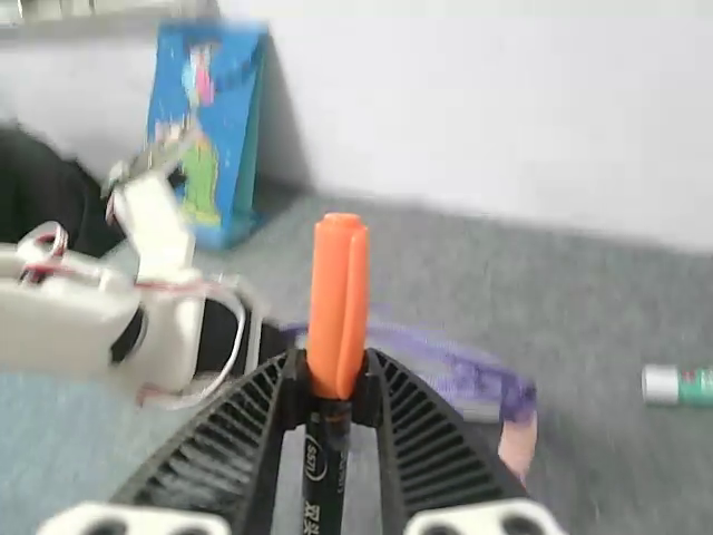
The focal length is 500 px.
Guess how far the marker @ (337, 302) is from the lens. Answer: 4.5 inches or so.
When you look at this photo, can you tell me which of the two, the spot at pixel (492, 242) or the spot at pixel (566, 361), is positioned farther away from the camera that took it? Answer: The more distant is the spot at pixel (492, 242).
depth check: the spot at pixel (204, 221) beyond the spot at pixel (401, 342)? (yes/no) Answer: Yes.
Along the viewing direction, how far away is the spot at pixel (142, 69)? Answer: Maybe 31.7 inches.
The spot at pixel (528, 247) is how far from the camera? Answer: I'd say 21.5 inches.
